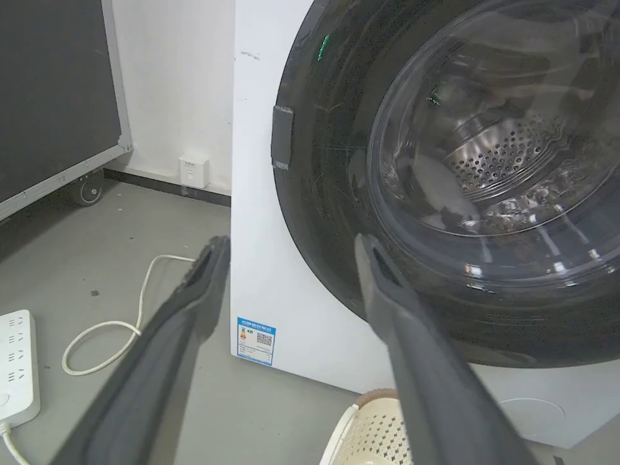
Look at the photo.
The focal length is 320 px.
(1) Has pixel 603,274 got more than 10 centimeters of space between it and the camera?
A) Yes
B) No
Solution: A
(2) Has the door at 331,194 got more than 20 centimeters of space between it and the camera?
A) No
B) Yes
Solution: B
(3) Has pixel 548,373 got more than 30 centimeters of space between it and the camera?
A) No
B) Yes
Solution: B
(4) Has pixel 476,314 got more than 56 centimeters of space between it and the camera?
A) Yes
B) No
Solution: B
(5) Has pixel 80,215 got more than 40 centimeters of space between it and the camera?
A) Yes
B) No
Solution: A
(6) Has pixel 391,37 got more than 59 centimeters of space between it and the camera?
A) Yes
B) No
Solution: B
